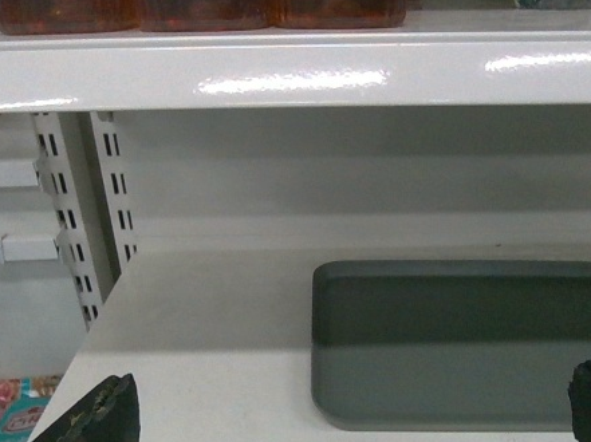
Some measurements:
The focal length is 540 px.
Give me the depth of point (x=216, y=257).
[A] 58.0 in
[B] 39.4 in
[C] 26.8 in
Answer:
C
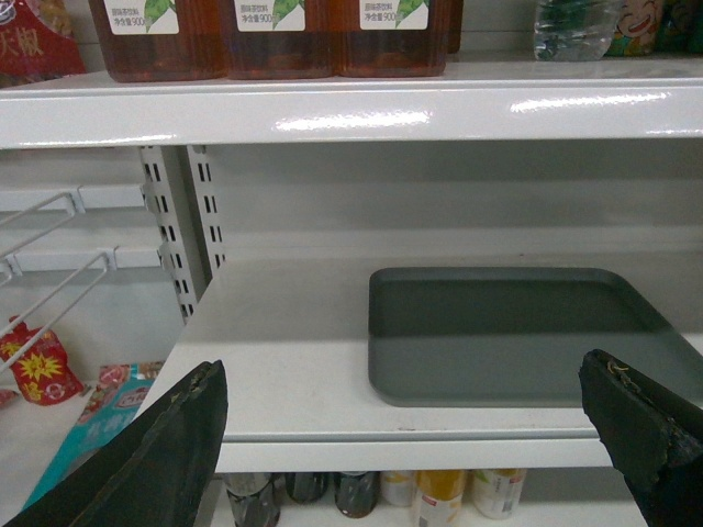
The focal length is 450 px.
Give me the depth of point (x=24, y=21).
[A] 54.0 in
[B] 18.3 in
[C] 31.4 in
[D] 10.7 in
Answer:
B
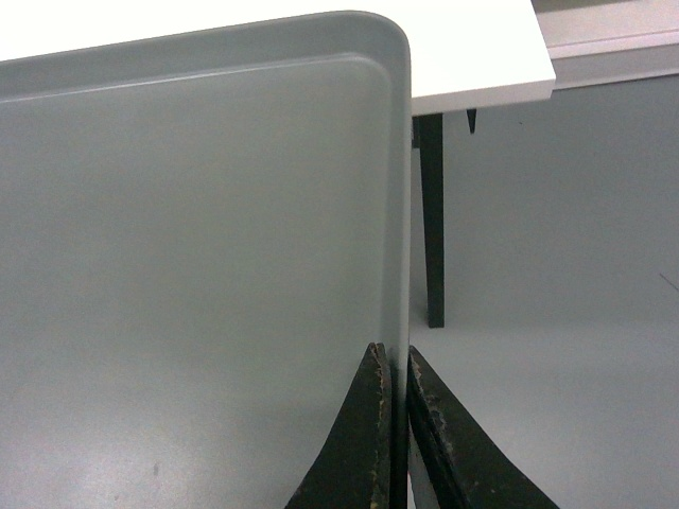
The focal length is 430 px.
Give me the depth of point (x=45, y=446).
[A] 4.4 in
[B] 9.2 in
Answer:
A
